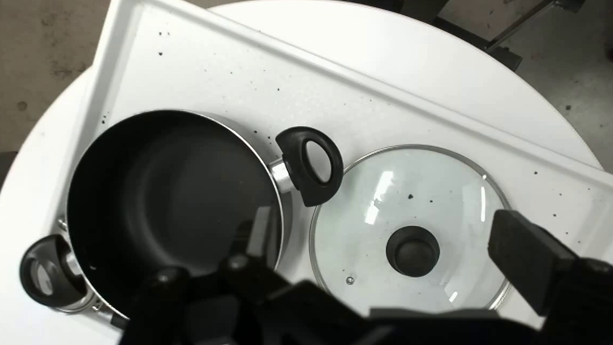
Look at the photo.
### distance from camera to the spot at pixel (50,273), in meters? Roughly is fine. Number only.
0.44

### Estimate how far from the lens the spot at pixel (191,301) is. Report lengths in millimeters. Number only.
101

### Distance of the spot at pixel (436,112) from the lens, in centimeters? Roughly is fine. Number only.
45

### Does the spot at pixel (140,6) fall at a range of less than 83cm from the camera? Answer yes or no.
yes

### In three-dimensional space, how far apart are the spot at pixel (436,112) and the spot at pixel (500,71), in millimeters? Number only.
92

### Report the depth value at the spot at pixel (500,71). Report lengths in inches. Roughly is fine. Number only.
18

